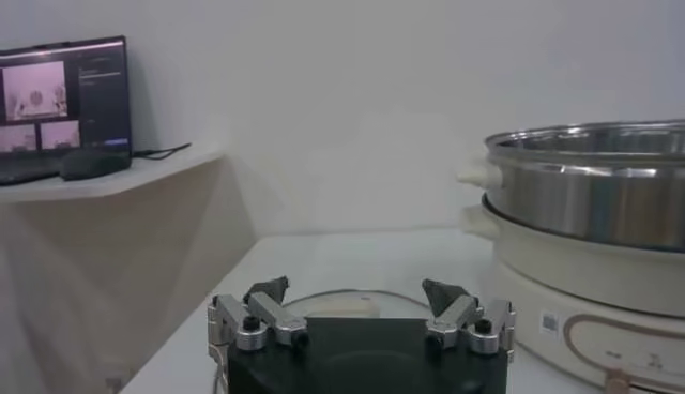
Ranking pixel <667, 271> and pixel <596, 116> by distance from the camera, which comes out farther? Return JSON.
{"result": "pixel <596, 116>"}

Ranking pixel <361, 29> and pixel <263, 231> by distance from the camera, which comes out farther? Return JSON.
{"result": "pixel <263, 231>"}

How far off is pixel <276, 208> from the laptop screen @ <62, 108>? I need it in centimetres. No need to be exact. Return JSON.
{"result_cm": 52}

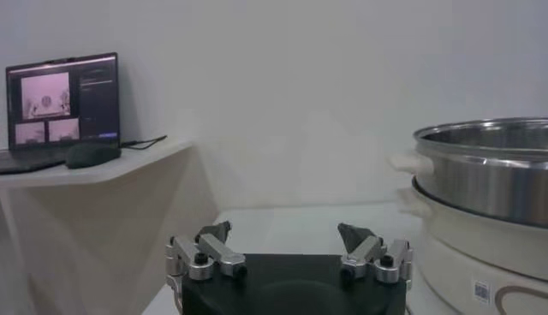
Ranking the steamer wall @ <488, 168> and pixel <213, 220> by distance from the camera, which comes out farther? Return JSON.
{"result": "pixel <213, 220>"}

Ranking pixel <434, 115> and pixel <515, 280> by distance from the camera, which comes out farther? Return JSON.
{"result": "pixel <434, 115>"}

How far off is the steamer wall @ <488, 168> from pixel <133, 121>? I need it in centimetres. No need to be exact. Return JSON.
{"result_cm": 83}

